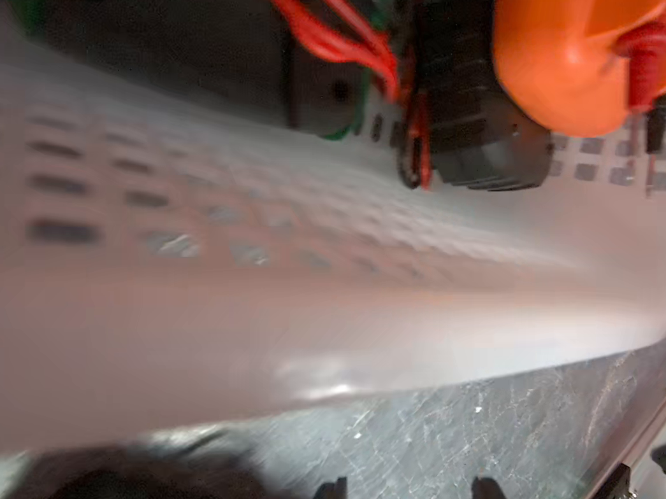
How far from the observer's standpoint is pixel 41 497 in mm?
143

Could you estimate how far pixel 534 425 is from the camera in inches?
11.87

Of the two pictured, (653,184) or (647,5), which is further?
(653,184)

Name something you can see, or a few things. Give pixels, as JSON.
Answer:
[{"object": "white basket", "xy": [264, 276]}]

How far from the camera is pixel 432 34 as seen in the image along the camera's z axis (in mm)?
136

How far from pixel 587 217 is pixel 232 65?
13.7 centimetres

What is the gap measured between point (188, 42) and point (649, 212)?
6.16 inches

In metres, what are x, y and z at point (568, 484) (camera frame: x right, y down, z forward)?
(0.215, 0.202, 0.357)

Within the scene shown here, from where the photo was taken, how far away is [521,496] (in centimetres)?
30.9

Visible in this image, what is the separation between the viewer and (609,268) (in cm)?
14.2

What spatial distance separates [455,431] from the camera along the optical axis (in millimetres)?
248

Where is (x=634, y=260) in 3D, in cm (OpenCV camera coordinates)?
(11.1, 0.4, 14.1)

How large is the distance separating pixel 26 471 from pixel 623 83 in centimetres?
19.8

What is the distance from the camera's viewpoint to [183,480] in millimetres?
165

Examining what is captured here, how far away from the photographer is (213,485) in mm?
170

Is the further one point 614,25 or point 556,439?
point 556,439

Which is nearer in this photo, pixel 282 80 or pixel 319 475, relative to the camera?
pixel 282 80

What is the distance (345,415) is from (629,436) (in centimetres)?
42.4
